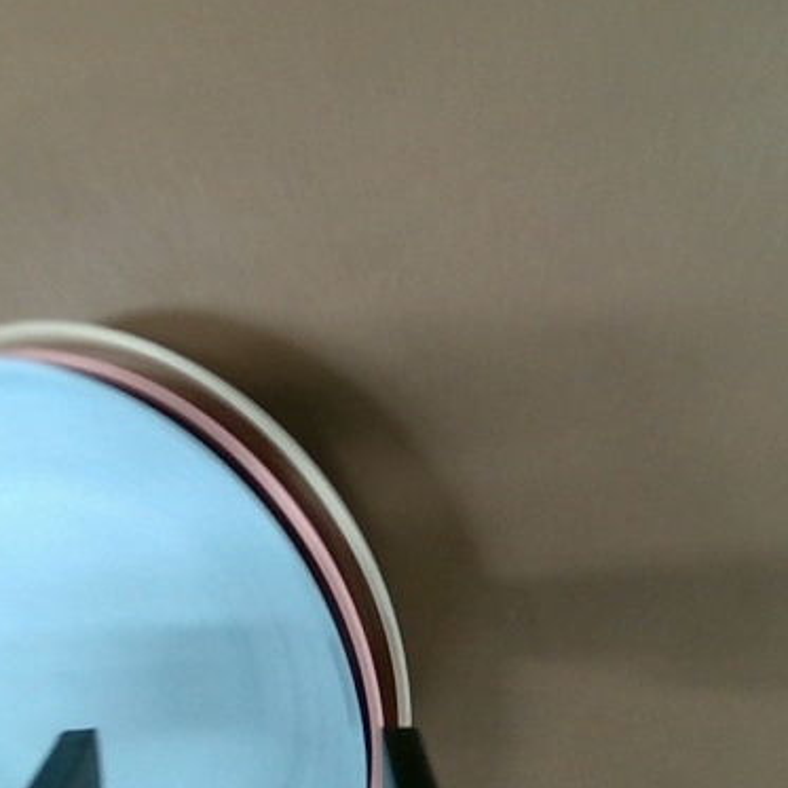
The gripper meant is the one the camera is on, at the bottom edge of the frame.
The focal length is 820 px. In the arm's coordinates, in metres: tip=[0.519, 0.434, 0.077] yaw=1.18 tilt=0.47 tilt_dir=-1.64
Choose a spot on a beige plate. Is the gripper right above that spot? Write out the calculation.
Beige plate: pixel (360, 563)
Spot straight below the gripper: (315, 679)
Gap right in the image ≈ 0.009 m
Gap up in the image ≈ 0.029 m
Image right, in the arm's axes = (cos(yaw), sin(yaw)) = (cos(1.18), sin(1.18)) = (0.381, 0.925)
Image up, in the arm's axes = (-sin(yaw), cos(yaw)) = (-0.925, 0.381)
Move = gap right × image right + gap up × image up = 0.009 × (0.381, 0.925) + 0.029 × (-0.925, 0.381) = (-0.023, 0.019) m
New position = tip + move = (0.519, 0.434) + (-0.023, 0.019) = (0.496, 0.453) m
Distance to move = √((-0.023)² + 0.019²) = 0.030 m
Lined up (within 0.02 m)? 0.030 ≥ 0.02, so no
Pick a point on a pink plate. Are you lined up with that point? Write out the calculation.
Pink plate: pixel (309, 531)
Spot straight below the gripper: (315, 679)
Gap right in the image ≈ 0.002 m
Gap up in the image ≈ 0.040 m
Image right, in the arm's axes = (cos(yaw), sin(yaw)) = (cos(1.18), sin(1.18)) = (0.381, 0.925)
Image up, in the arm's axes = (-sin(yaw), cos(yaw)) = (-0.925, 0.381)
Move = gap right × image right + gap up × image up = 0.002 × (0.381, 0.925) + 0.040 × (-0.925, 0.381) = (-0.036, 0.017) m
New position = tip + move = (0.519, 0.434) + (-0.036, 0.017) = (0.483, 0.451) m
Distance to move = √((-0.036)² + 0.017²) = 0.040 m
Lined up (within 0.02 m)? 0.040 ≥ 0.02, so no
